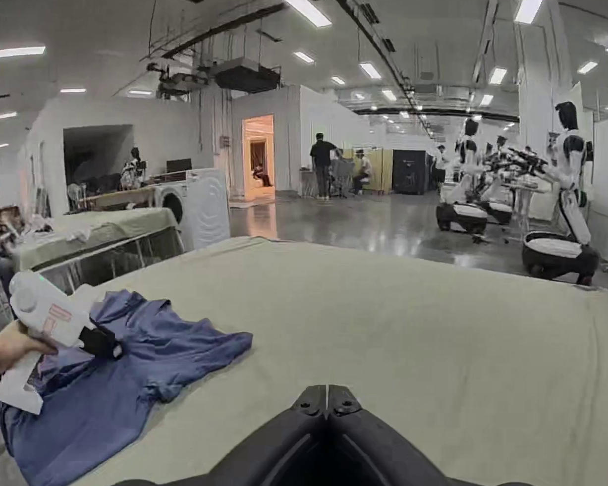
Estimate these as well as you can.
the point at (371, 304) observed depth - 25.3 inches
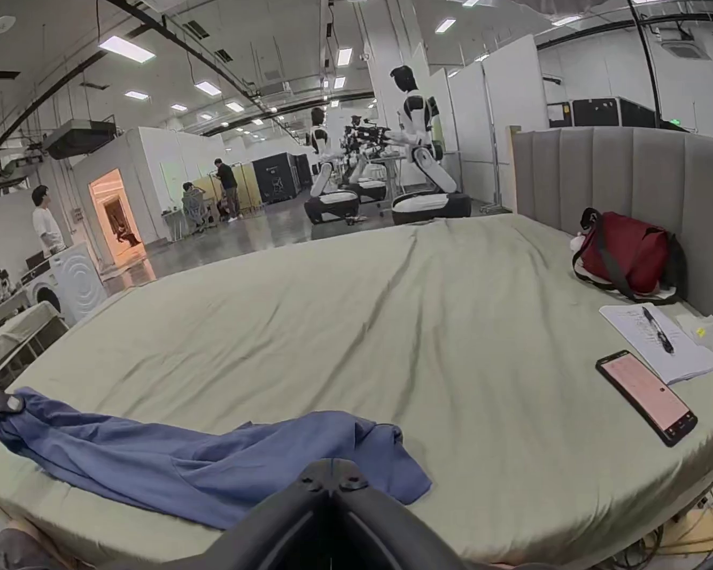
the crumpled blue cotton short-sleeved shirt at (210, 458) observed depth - 10.2 inches
